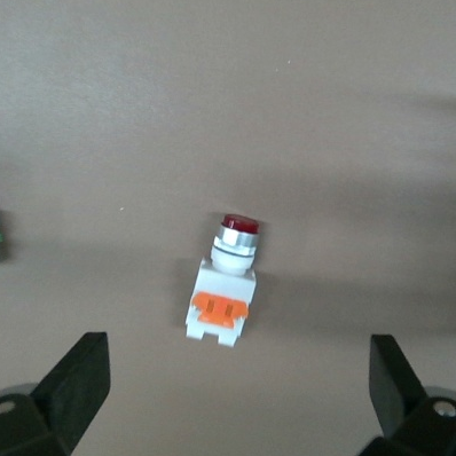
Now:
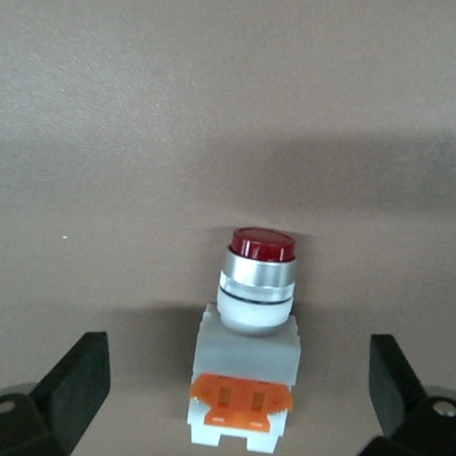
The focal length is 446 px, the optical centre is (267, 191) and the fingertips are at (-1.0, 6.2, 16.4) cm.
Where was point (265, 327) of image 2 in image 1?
[236, 268]
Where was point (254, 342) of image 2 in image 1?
[230, 276]
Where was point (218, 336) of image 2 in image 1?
[210, 271]
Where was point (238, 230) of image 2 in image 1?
[227, 215]
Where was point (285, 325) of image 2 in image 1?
[248, 269]
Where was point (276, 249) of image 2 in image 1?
[248, 226]
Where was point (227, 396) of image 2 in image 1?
[212, 306]
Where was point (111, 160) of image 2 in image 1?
[155, 166]
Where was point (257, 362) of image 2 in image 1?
[230, 287]
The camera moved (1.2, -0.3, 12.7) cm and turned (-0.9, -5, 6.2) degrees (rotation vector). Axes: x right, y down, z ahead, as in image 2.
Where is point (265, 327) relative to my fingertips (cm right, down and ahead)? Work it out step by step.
Match in image 1: (236, 268)
Lens distortion: small
Without the rotation = (236, 268) rotated by (0.9, 5, -6.2) degrees = (283, 261)
Shift in y = 261 - 327 = -66 px
Pixels from centre = 261 - 191 = 70 px
Depth = (focal length * move down - pixels from centre * move ahead) / shift = (446 * (-0.3) - 70 * 12.7) / (-66) = (-133.8 - 889) / (-66) = -1022.8 / (-66) = 15.5 cm
Right of the camera = (x - centre x) * depth / focal length = (265 - 267) * 15.5 / 446 = -0.1 cm
Down from the camera = (y - centre y) * depth / focal length = (327 - 191) * 15.5 / 446 = 4.7 cm
From the fingertips = (right, down, depth) - fingertips = (-0.1, 4.7, 15.5) - (-1.0, 6.2, 16.4) = (0.9, -1.5, -0.9) cm
Between the fingers? maybe
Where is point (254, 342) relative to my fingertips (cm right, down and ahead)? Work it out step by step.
Match in image 1: (230, 276)
Lens distortion: small
Without the rotation = (230, 276) rotated by (0.9, 5, -6.2) degrees = (278, 270)
Shift in y = 270 - 342 = -72 px
Pixels from centre = 270 - 191 = 79 px
Depth = (focal length * move down - pixels from centre * move ahead) / shift = (446 * (-0.3) - 79 * 12.7) / (-72) = (-133.8 - 1003.3) / (-72) = -1137.1 / (-72) = 15.8 cm
Right of the camera = (x - centre x) * depth / focal length = (254 - 267) * 15.8 / 446 = -0.5 cm
Down from the camera = (y - centre y) * depth / focal length = (342 - 191) * 15.8 / 446 = 5.3 cm
From the fingertips = (right, down, depth) - fingertips = (-0.5, 5.3, 15.8) - (-1.0, 6.2, 16.4) = (0.5, -0.9, -0.6) cm
Between the fingers? yes
